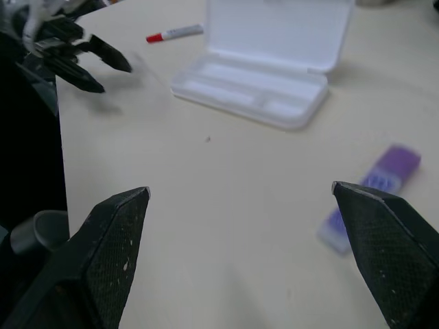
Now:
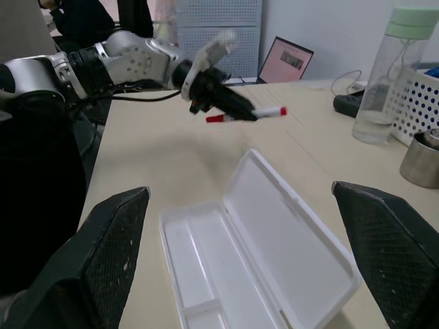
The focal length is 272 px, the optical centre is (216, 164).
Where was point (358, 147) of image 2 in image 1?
out of view
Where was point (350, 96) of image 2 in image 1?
out of view
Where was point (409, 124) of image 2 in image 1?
out of view
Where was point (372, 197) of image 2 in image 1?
on the gripper
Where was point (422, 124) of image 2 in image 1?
out of view
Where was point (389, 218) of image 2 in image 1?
on the gripper
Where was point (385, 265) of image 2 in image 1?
on the gripper
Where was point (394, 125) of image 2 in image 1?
out of view
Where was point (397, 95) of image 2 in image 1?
out of view
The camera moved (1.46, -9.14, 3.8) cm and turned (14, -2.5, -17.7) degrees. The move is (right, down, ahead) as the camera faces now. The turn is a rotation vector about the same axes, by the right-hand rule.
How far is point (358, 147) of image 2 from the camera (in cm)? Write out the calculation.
In image 1: out of view, so can't triangulate
Estimated depth ≈ 52.9 cm
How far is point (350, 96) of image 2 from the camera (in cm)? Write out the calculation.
In image 1: out of view, so can't triangulate
Estimated depth ≈ 65.0 cm
